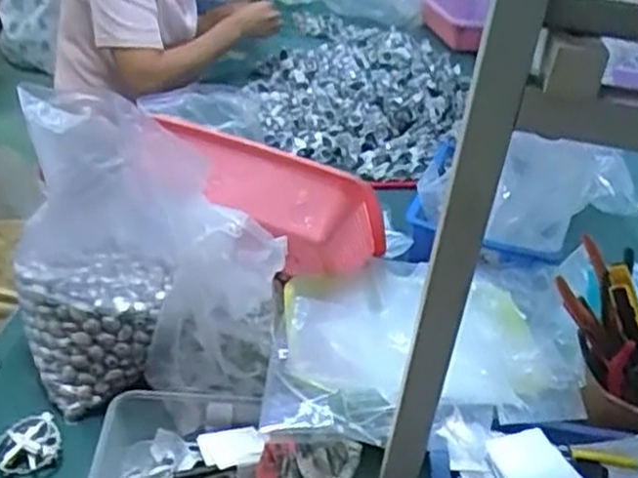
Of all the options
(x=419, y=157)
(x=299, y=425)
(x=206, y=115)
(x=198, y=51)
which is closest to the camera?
(x=299, y=425)

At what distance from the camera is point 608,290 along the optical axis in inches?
28.42

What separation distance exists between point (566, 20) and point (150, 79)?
5.069 feet

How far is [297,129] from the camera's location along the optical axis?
1416 millimetres

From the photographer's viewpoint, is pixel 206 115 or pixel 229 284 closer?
pixel 229 284

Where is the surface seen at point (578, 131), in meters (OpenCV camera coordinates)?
(0.162, -0.067, 0.476)

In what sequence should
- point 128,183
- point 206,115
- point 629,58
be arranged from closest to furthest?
1. point 128,183
2. point 206,115
3. point 629,58

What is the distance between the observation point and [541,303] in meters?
0.874

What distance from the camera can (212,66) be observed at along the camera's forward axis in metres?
1.605

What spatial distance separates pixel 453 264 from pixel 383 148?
831 millimetres

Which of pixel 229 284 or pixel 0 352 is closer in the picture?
pixel 229 284

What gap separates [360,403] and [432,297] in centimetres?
19.9

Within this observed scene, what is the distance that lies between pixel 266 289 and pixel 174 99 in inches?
24.06

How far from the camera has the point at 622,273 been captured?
0.728 metres

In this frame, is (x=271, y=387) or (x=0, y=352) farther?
(x=0, y=352)

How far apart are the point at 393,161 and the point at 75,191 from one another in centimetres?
71.0

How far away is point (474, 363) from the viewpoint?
73.9 cm

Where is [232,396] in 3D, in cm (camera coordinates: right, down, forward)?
(-8.6, 15.6, 74.9)

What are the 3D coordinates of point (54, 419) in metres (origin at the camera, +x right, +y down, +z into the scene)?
(-0.262, 0.180, 0.751)

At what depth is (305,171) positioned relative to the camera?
942 mm

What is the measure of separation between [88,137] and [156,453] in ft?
1.003

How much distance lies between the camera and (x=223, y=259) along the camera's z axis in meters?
0.676

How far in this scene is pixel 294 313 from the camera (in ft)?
2.674
